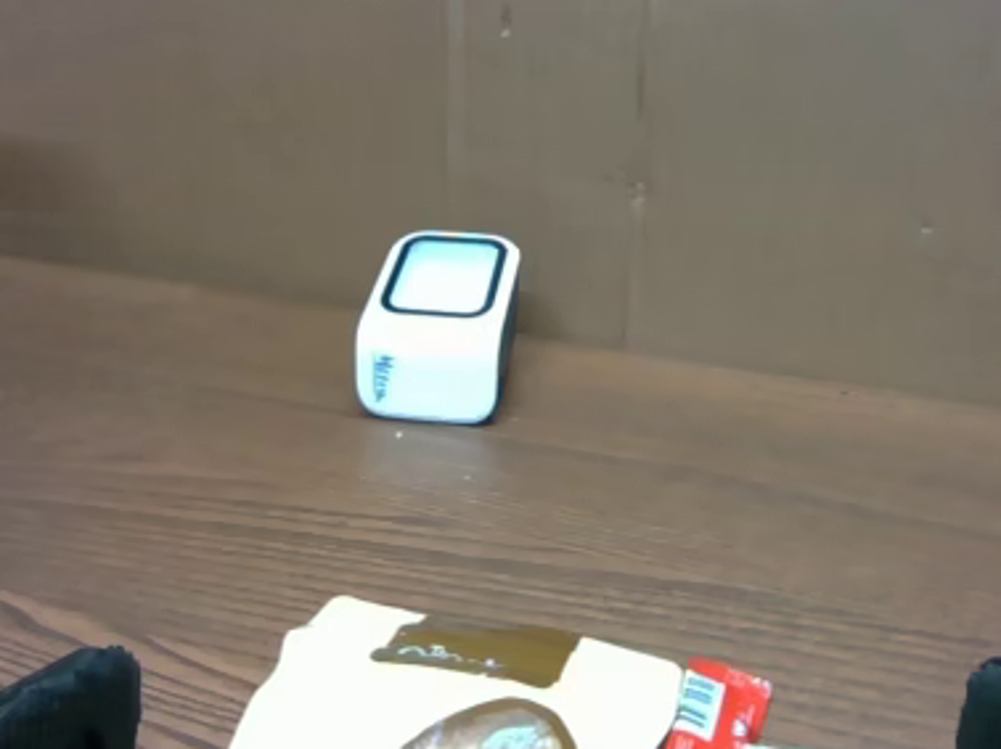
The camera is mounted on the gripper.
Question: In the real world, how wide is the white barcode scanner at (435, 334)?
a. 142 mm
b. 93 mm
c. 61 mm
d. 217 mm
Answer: b

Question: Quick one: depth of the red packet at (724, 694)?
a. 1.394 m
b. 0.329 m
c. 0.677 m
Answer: b

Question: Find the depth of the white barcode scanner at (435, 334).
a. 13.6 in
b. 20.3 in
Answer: b

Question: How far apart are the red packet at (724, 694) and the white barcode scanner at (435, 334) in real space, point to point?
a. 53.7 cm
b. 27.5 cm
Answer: b

